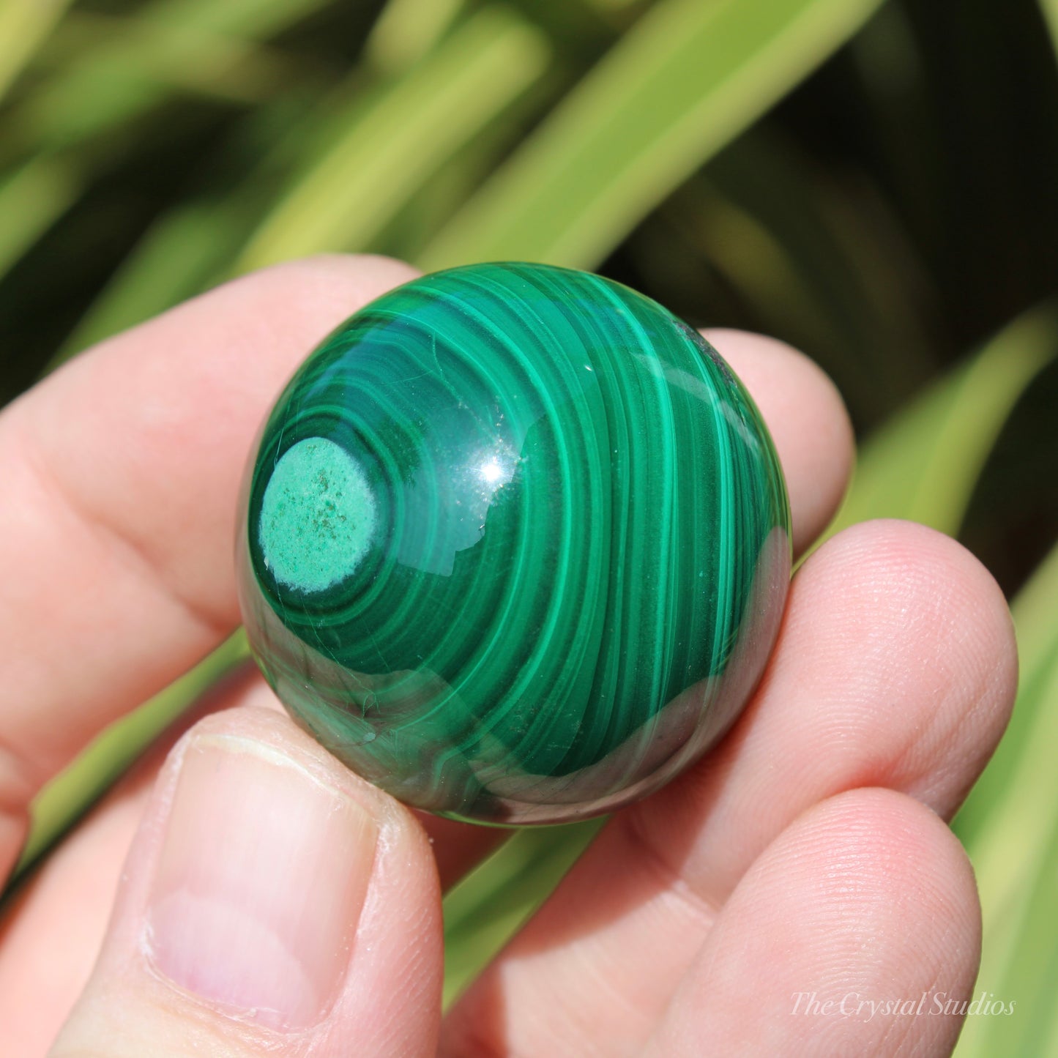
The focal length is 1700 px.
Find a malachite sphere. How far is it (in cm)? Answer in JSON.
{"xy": [513, 543], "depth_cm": 9.5}
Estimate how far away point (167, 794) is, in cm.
10.7
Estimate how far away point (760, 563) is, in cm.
10.2
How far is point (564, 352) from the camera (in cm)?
9.8
